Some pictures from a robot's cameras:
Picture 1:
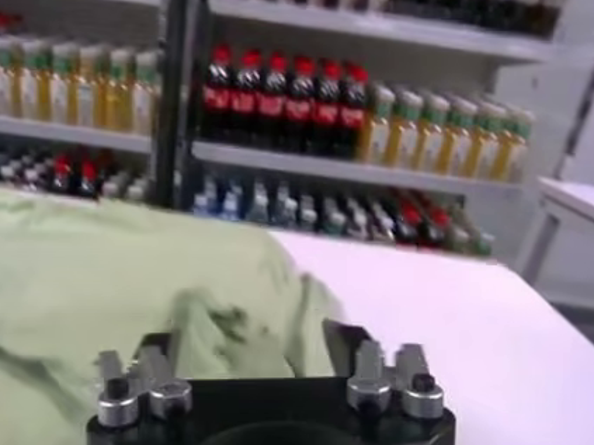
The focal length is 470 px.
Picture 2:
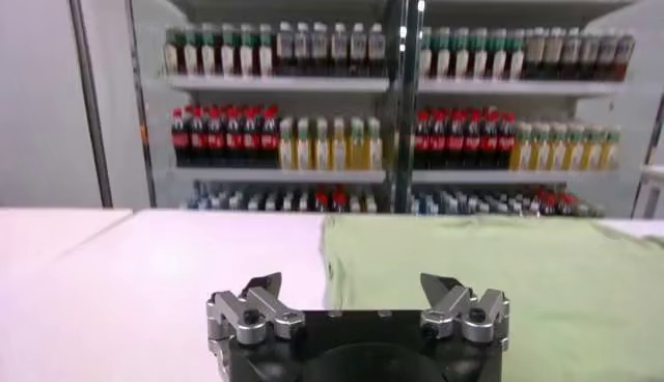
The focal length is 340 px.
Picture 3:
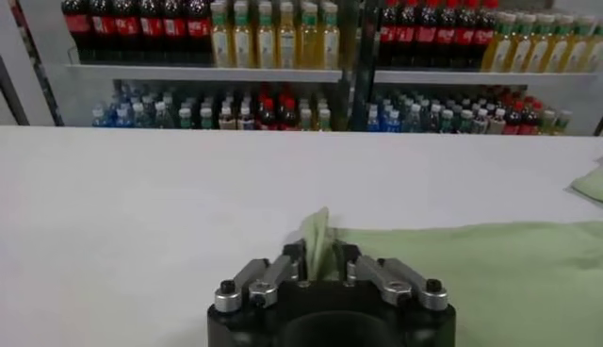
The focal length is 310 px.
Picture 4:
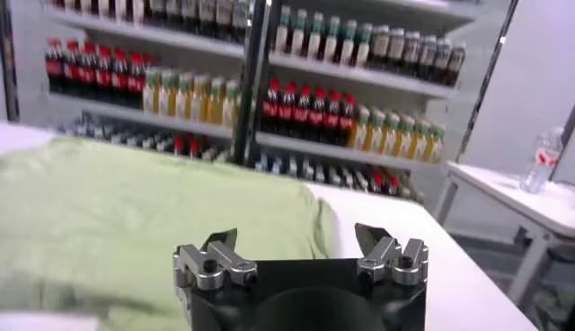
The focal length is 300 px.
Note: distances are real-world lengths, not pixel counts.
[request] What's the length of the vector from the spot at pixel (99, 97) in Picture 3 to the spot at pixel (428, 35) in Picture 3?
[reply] 1.14 meters
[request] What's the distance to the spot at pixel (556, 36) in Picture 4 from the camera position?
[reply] 1.79 meters
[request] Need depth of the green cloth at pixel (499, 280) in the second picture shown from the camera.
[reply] 0.41 meters
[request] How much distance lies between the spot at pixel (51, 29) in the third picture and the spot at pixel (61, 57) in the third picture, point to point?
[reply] 0.09 meters
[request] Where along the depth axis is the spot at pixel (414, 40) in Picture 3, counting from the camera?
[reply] 1.00 meters
